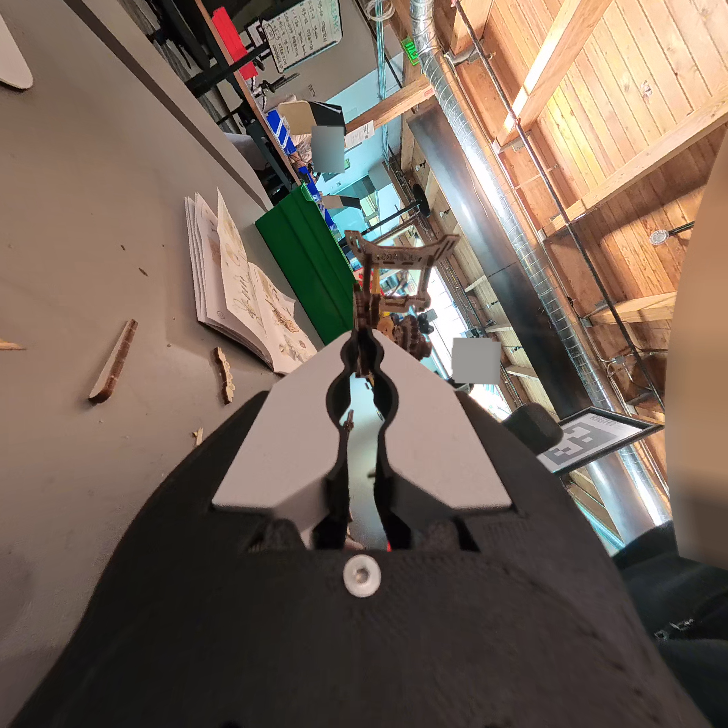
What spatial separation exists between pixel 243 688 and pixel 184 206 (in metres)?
0.333

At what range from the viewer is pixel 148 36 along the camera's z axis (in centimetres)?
223.7

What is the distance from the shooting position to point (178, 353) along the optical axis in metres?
0.172

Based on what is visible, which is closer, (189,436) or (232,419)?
(232,419)

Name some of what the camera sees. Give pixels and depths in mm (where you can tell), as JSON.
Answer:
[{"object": "green bin", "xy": [307, 260], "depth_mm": 499}, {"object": "brown wooden model assembly", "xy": [388, 283]}, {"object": "open instruction booklet", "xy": [244, 291]}, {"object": "grey table", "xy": [98, 197], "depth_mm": 173}]

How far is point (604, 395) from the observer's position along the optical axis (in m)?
3.636

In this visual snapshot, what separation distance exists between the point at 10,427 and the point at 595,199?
391.5 centimetres

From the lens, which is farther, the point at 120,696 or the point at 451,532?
the point at 451,532

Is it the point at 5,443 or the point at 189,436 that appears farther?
the point at 189,436

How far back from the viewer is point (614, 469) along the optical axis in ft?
13.505

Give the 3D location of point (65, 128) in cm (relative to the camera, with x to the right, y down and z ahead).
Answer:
(-17.2, -13.6, 17.6)

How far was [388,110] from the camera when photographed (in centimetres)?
398.4

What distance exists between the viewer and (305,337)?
0.375 metres

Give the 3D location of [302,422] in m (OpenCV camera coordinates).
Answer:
(-0.017, 0.016, 0.083)

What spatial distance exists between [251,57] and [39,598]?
6.161ft

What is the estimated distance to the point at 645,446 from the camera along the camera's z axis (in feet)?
12.509

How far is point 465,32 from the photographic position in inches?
137.45

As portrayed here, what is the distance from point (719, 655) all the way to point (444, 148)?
17.048ft
